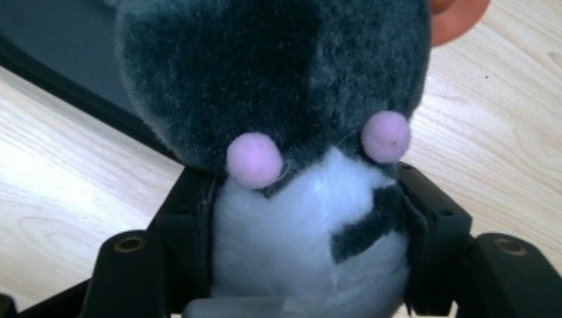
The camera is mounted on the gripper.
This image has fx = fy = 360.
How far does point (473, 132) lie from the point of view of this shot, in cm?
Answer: 27 centimeters
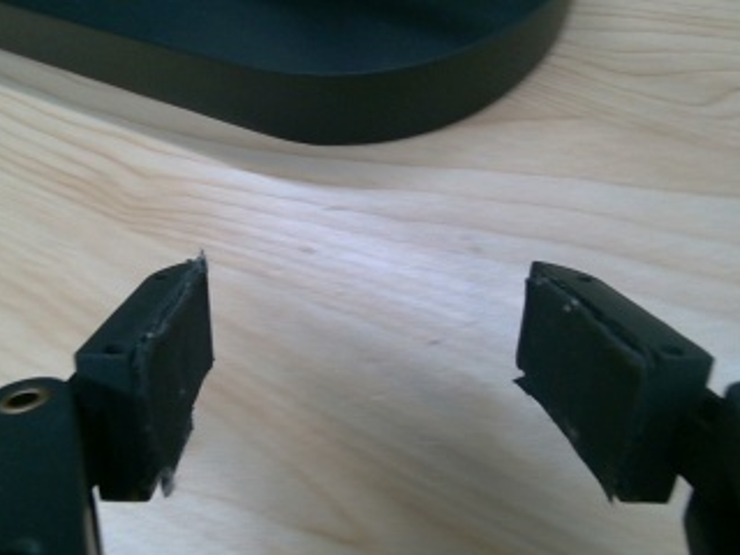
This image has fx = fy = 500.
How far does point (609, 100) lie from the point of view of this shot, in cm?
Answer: 16 centimeters
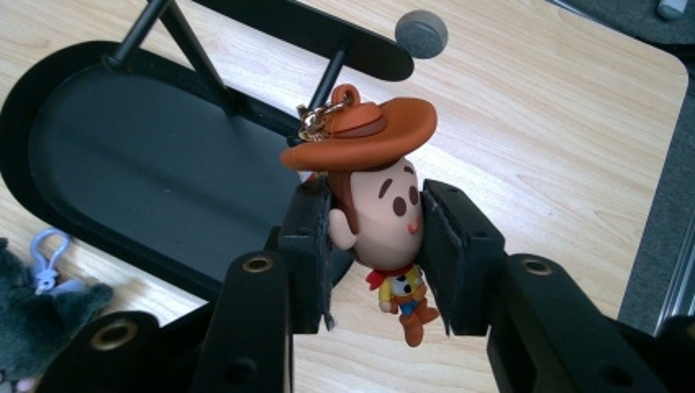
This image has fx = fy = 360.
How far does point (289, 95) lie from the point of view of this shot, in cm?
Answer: 32 centimeters
